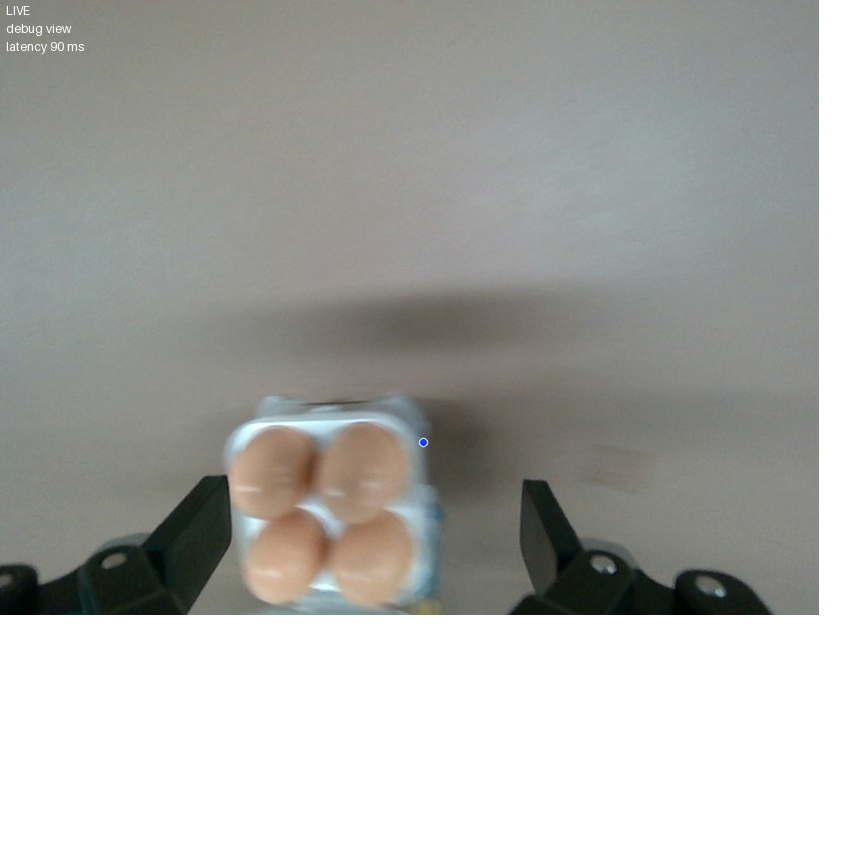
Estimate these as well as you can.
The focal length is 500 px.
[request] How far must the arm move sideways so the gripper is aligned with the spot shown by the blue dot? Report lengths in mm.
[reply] right by 18 millimetres
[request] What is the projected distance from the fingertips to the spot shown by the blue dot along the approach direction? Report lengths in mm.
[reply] about 108 millimetres
